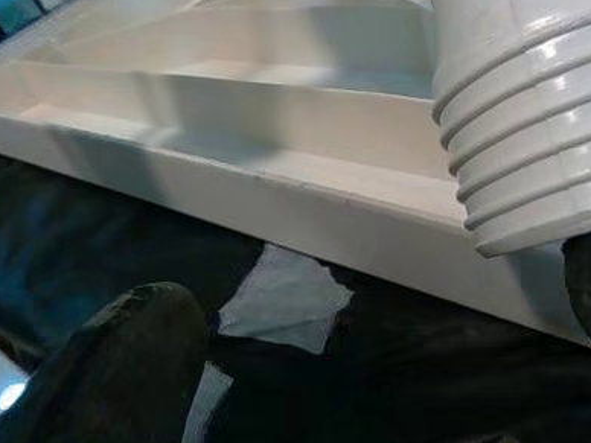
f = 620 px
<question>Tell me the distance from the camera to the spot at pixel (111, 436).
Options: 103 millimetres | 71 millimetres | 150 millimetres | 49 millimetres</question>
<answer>71 millimetres</answer>
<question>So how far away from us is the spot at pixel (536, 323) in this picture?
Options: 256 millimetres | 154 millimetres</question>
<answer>154 millimetres</answer>
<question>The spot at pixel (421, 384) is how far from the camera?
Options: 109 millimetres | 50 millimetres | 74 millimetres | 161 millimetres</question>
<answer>161 millimetres</answer>
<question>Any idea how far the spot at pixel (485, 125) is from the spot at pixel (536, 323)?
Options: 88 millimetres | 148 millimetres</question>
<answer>88 millimetres</answer>
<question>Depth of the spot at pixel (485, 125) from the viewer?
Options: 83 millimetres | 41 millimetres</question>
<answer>83 millimetres</answer>
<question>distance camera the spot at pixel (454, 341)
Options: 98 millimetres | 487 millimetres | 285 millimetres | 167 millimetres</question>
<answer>167 millimetres</answer>
